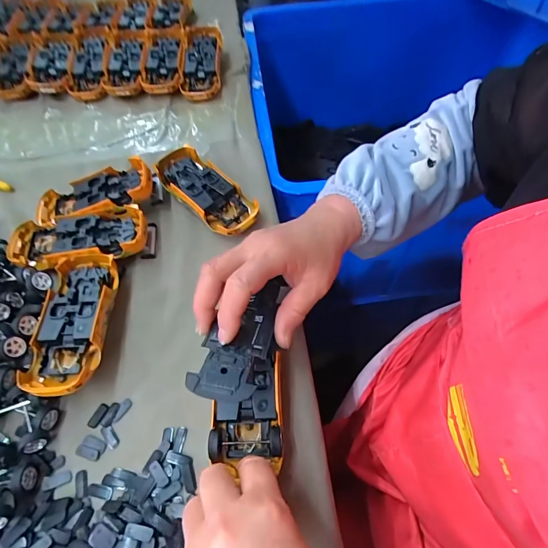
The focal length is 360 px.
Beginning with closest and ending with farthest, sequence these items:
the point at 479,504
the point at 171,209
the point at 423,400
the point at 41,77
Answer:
the point at 479,504
the point at 423,400
the point at 171,209
the point at 41,77

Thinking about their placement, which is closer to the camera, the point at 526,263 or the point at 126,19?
the point at 526,263

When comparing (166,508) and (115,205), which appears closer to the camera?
(166,508)

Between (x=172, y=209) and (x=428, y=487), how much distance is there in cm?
38.0

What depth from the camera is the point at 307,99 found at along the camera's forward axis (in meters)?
1.08

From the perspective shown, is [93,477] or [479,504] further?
[479,504]

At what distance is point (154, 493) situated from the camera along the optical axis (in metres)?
0.26

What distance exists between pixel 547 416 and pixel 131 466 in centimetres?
27.4

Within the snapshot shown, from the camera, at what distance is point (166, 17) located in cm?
59.9

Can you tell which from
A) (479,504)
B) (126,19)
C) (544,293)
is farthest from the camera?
(126,19)

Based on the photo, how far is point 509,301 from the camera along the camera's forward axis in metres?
0.21

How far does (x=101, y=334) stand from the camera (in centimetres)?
30.1

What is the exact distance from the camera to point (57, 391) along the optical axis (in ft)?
0.90

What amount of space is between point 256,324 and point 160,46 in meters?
0.48

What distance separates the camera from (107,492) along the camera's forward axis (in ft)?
0.86

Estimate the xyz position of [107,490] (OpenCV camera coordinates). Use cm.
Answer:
(-12.3, 16.0, 26.3)

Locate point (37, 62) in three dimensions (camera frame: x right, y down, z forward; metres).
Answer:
(-0.338, -0.302, 0.511)

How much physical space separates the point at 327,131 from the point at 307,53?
8.30 inches

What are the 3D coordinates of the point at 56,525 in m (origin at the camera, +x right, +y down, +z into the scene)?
(-0.153, 0.177, 0.251)

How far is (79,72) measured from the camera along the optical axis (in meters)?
0.52

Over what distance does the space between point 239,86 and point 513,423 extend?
19.96 inches

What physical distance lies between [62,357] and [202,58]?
441mm

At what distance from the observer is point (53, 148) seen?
46.8 cm
